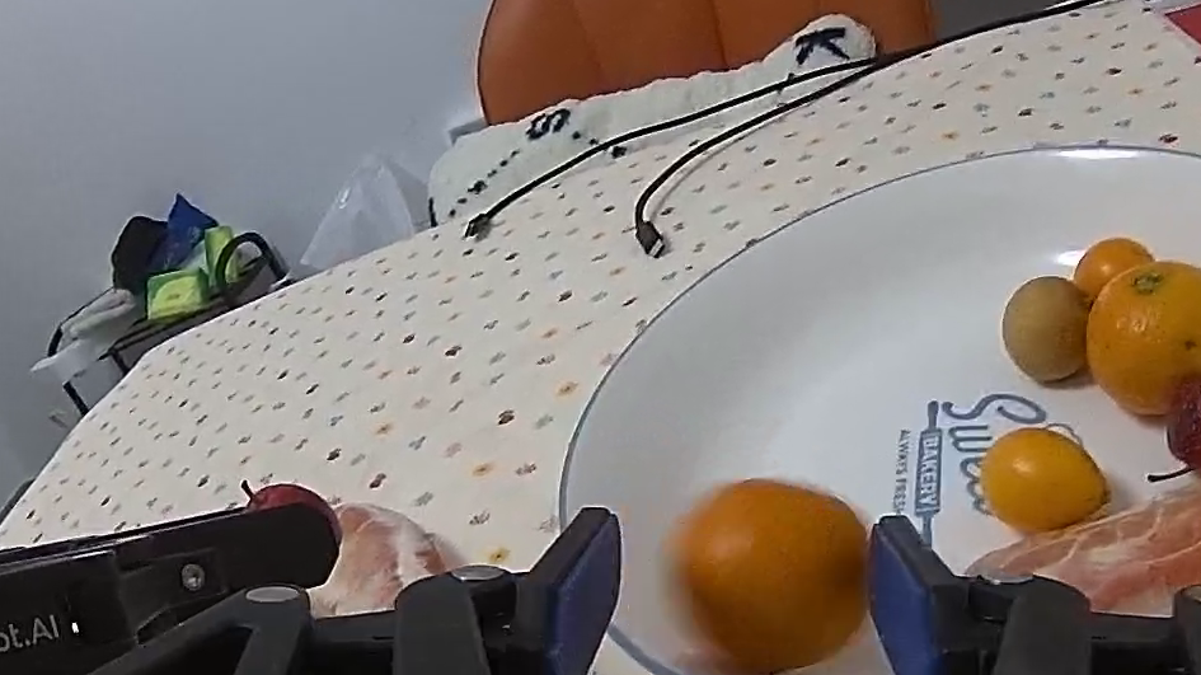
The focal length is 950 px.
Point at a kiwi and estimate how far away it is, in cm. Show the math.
Pixel: (1047, 312)
Edge pixels: (1044, 277), (1044, 383)
Size in pixels = 383 - 277 = 106 px
Real size ≈ 2.8 cm
Distance = focal length · real size / size in pixels = 950 · 2.8 / 106 = 25.1 cm
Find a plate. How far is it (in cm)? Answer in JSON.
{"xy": [836, 357], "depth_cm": 28.6}
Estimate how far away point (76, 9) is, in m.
1.626
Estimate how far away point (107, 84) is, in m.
1.714
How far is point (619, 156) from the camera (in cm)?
56.1
